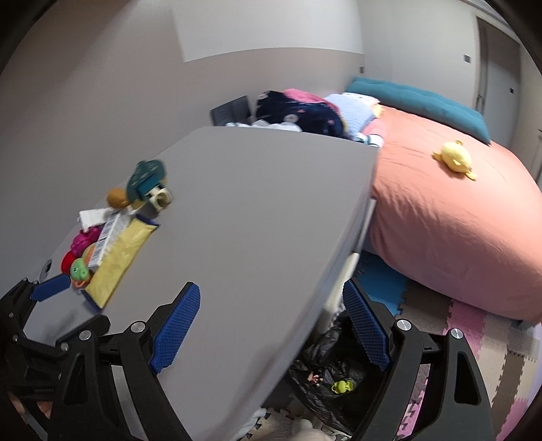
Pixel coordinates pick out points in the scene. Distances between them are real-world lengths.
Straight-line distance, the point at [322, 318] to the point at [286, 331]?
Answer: About 41.1 cm
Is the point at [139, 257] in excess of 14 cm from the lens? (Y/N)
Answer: Y
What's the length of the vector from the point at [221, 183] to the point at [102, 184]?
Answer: About 32.7 cm
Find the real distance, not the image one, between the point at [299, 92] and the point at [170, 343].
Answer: About 80.2 cm
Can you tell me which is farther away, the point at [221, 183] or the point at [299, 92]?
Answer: The point at [299, 92]
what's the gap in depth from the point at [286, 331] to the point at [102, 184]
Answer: About 20.8 cm
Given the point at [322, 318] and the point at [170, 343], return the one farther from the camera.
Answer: The point at [322, 318]
